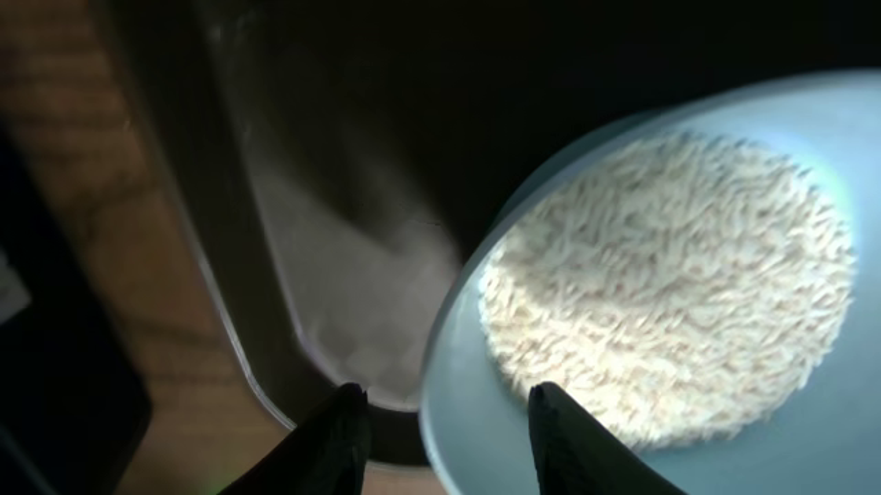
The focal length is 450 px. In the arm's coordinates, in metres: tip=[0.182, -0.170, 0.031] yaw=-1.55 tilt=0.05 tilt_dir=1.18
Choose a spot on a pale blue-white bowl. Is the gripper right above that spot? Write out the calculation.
Pale blue-white bowl: at (808, 453)
Spot straight below the gripper: (447, 304)
Offset right in the image ≈ 0.097 m
Offset up in the image ≈ -0.027 m
Image right, in the arm's axes = (cos(yaw), sin(yaw)) = (cos(-1.55), sin(-1.55)) = (0.021, -1.000)
Image up, in the arm's axes = (-sin(yaw), cos(yaw)) = (1.000, 0.021)
Move = offset right * image right + offset up * image up = 0.097 * (0.021, -1.000) + (-0.027) * (1.000, 0.021) = (-0.025, -0.098) m
Goal = tip + move = (0.182, -0.170) + (-0.025, -0.098) = (0.157, -0.268) m
Length of the move = sqrt((-0.025)^2 + (-0.098)^2) = 0.101 m
Lined up (within 0.02 m)? 0.101 >= 0.02, so no
